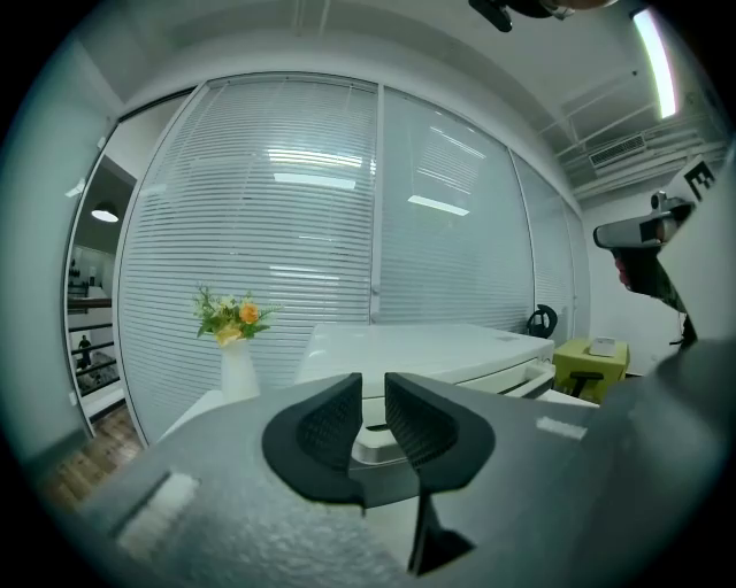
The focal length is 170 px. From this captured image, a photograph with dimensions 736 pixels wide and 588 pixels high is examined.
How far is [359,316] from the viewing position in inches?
22.92

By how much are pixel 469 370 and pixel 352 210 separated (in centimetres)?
59.3

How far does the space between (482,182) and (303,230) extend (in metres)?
0.975

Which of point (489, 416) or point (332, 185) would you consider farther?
point (332, 185)

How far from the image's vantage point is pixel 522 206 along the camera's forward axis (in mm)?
884

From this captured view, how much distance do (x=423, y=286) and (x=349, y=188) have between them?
46.5 cm

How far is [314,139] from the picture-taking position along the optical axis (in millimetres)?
555

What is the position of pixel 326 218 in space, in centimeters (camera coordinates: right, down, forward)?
(-15.3, -25.4, 56.4)

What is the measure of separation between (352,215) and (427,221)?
1.004 ft

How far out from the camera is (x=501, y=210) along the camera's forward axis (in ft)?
2.646

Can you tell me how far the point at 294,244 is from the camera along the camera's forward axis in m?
0.535

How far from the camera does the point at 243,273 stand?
1.595 ft

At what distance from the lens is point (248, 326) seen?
326 millimetres

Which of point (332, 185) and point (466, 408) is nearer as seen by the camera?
point (466, 408)

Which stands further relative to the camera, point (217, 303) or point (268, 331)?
point (268, 331)

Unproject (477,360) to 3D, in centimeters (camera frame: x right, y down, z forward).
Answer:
(12.8, 8.2, 18.0)

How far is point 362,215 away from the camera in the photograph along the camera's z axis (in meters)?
0.595
